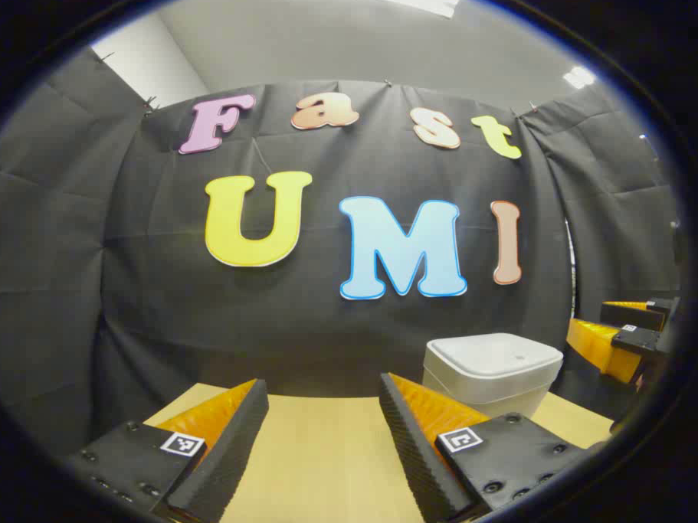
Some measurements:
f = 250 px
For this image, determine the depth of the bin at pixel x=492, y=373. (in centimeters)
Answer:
About 24.5 cm from the camera.
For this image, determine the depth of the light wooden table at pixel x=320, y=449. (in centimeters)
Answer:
About 37.7 cm from the camera.
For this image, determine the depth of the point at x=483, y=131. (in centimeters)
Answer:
About 77.0 cm from the camera.
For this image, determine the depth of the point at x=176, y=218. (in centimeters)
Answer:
About 61.6 cm from the camera.
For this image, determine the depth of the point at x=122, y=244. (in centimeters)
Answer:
About 58.2 cm from the camera.
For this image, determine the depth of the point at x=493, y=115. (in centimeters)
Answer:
About 79.8 cm from the camera.
